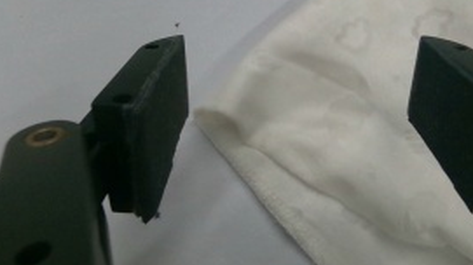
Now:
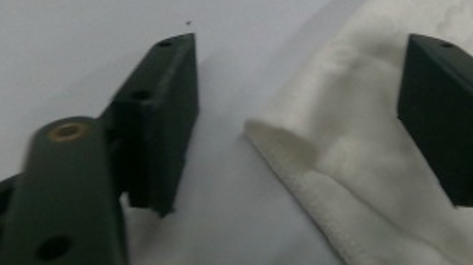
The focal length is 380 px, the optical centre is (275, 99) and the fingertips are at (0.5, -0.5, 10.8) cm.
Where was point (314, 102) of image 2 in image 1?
[241, 92]
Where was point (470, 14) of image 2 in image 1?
[362, 28]
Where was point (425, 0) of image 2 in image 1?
[325, 19]
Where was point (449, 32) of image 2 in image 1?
[345, 42]
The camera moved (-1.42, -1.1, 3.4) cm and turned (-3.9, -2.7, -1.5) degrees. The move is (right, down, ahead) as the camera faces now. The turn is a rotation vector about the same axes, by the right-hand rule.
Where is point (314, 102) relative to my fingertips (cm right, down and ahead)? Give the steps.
In image 1: (241, 92)
Lens distortion: small
With the camera's turn undone = (241, 92) rotated by (3.9, 2.7, 1.5) degrees = (259, 65)
Shift in x = 259 - 314 = -55 px
Pixels from centre = 259 - 275 = -16 px
Depth = (focal length × move right - pixels from centre × move ahead) / shift = (380 × (-1.42) - (-16) × 3.4) / (-55) = (-539.6 - (-54.4)) / (-55) = -485.2 / (-55) = 8.8 cm
Right of the camera = (x - centre x) × depth / focal length = (314 - 275) × 8.8 / 380 = 0.9 cm
Down from the camera = (y - centre y) × depth / focal length = (102 - 99) × 8.8 / 380 = 0.1 cm
Offset = (right, down, depth) - fingertips = (0.9, 0.1, 8.8) - (0.5, -0.5, 10.8) = (0.4, 0.6, -2.0) cm
Between the fingers? yes
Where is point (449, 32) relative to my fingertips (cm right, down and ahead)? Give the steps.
In image 1: (345, 42)
Lens distortion: small
With the camera's turn undone = (345, 42) rotated by (3.9, 2.7, 1.5) degrees = (367, 17)
Shift in x = 367 - 449 = -82 px
Pixels from centre = 367 - 275 = 92 px
Depth = (focal length × move right - pixels from centre × move ahead) / shift = (380 × (-1.42) - 92 × 3.4) / (-82) = (-539.6 - 312.8) / (-82) = -852.4 / (-82) = 10.4 cm
Right of the camera = (x - centre x) × depth / focal length = (449 - 275) × 10.4 / 380 = 4.8 cm
Down from the camera = (y - centre y) × depth / focal length = (32 - 99) × 10.4 / 380 = -1.8 cm
Offset = (right, down, depth) - fingertips = (4.8, -1.8, 10.4) - (0.5, -0.5, 10.8) = (4.3, -1.3, -0.4) cm
Between the fingers? maybe
